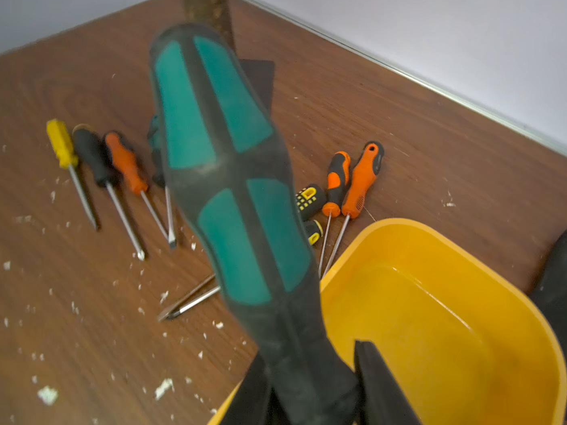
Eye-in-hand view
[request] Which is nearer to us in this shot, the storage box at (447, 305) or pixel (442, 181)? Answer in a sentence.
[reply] Of the two, the storage box at (447, 305) and pixel (442, 181), the one nearest the camera is the storage box at (447, 305).
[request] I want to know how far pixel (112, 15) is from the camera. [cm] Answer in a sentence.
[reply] Looking through the camera, pixel (112, 15) is about 57.2 cm away.
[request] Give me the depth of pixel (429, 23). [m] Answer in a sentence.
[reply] Pixel (429, 23) lies at roughly 0.398 m from the camera.
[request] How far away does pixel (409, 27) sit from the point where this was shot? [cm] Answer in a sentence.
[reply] Pixel (409, 27) has a depth from the camera of 42.0 cm.
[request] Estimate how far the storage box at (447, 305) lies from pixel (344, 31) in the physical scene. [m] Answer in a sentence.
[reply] Taking depth into account, pixel (344, 31) and the storage box at (447, 305) are 0.478 m apart.
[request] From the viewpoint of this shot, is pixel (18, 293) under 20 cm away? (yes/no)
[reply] no
